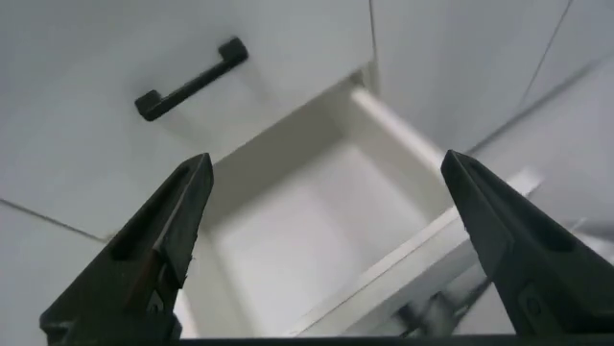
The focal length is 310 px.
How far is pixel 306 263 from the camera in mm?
454

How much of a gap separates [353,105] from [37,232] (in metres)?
0.364

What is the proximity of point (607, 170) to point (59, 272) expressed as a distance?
109.1 cm

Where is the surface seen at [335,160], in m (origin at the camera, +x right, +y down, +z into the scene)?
(0.052, -0.024, 0.525)

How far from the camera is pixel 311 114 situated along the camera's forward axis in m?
0.584

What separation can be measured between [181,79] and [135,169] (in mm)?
101

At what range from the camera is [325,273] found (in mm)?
439

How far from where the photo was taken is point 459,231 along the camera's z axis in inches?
9.97

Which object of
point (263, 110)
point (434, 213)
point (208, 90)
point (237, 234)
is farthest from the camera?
point (237, 234)

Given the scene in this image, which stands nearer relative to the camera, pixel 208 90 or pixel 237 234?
pixel 208 90

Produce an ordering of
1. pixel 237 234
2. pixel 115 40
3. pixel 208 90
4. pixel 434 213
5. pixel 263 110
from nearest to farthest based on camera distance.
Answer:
pixel 115 40
pixel 208 90
pixel 263 110
pixel 434 213
pixel 237 234

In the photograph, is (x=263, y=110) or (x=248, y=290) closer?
(x=263, y=110)

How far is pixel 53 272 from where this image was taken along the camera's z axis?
12.93 inches

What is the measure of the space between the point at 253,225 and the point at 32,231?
28.1 cm

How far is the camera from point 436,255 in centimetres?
24.8

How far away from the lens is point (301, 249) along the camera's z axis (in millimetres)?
467

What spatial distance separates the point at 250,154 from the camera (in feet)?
1.905

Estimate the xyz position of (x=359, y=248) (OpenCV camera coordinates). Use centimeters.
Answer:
(7.8, 10.3, 44.3)

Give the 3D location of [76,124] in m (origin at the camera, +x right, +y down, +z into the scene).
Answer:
(-0.179, -0.040, 0.246)

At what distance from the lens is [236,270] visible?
478mm

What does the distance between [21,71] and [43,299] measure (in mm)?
269

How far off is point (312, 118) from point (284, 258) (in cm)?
25.6

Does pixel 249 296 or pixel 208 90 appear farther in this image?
pixel 249 296
